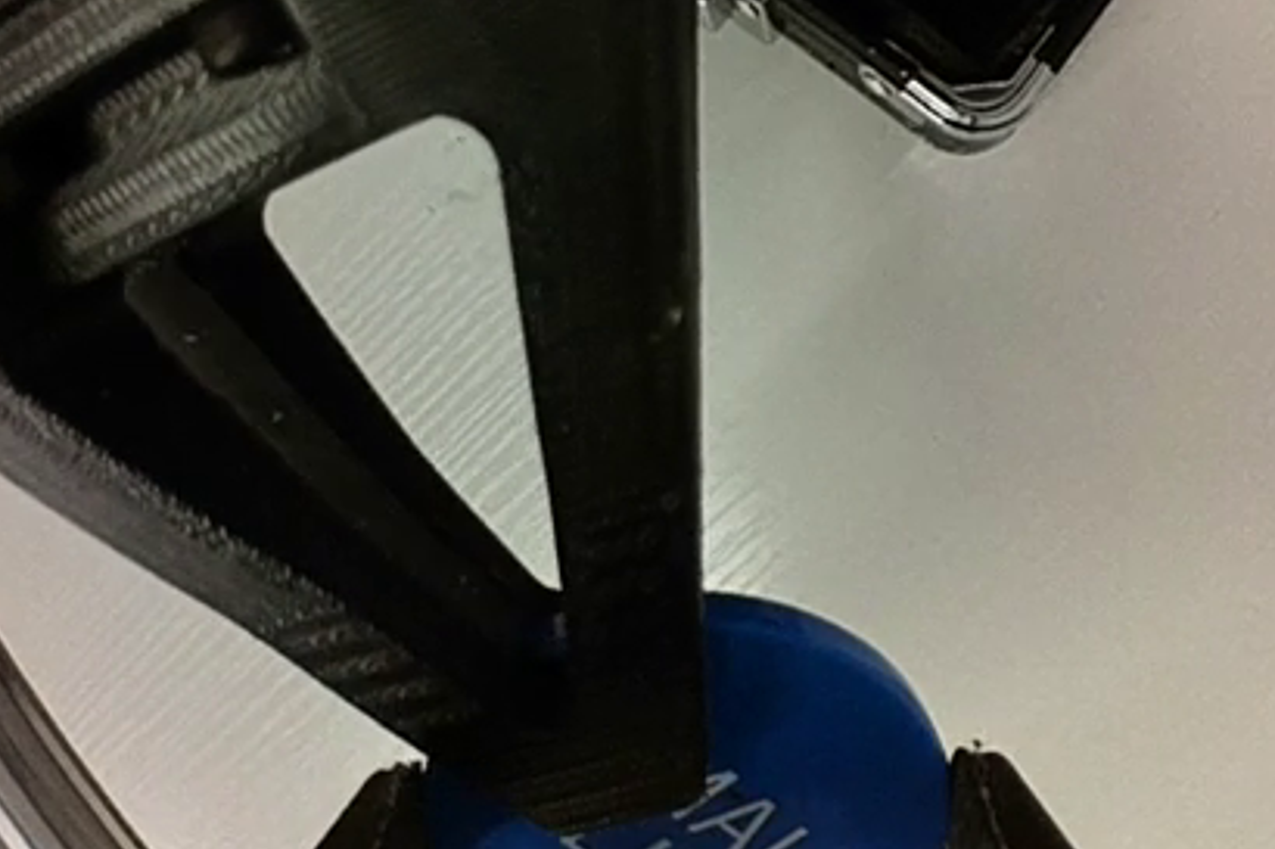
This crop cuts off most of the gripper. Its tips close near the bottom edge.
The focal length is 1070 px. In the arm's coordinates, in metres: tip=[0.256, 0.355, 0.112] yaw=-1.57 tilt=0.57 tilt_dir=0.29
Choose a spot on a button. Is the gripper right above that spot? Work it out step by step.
Button: pixel (775, 838)
Where the gripper would land: (679, 824)
Error right in the image ≈ 0.010 m
Error up in the image ≈ 0.000 m
Image right, in the arm's axes = (cos(yaw), sin(yaw)) = (cos(-1.57), sin(-1.57)) = (0.001, -1.000)
Image up, in the arm's axes = (-sin(yaw), cos(yaw)) = (1.000, 0.001)
Move = error right × image right + error up × image up = 0.010 × (0.001, -1.000) + 0.000 × (1.000, 0.001) = (0.000, -0.010) m
Goal = tip + move = (0.256, 0.355) + (0.000, -0.010) = (0.256, 0.345) m
Distance to move = √(0.000² + (-0.010)²) = 0.010 m
Lined up (within 0.02 m)? 0.010 < 0.02, so yes
